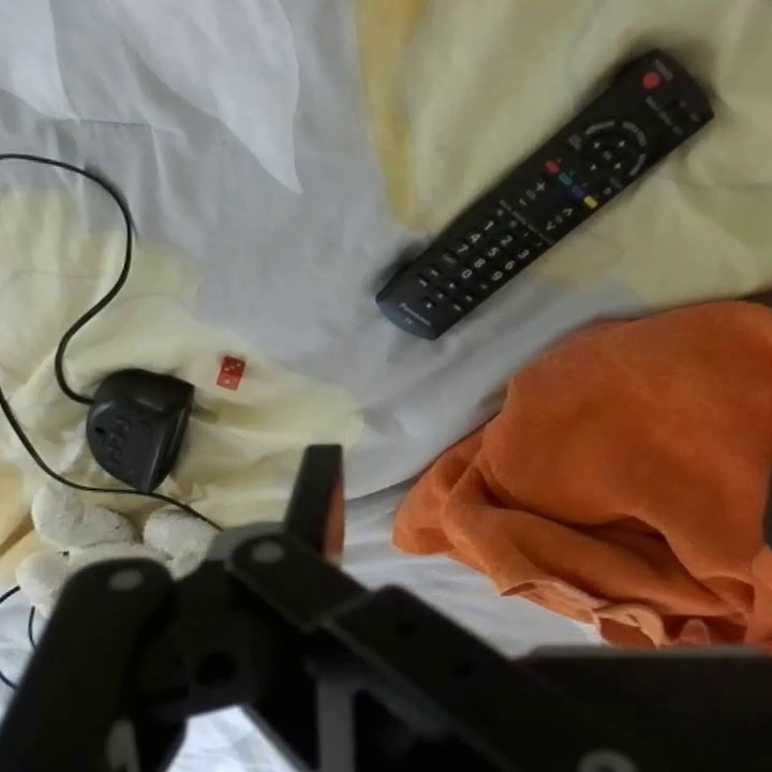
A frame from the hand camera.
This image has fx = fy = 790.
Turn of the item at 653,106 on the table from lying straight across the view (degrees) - 47 deg
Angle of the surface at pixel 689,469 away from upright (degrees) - 67 deg
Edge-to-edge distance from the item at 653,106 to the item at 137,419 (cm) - 16.6 centimeters
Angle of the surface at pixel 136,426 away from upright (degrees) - 80 deg
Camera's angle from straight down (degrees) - 33 deg
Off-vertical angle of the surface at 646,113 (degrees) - 81 deg
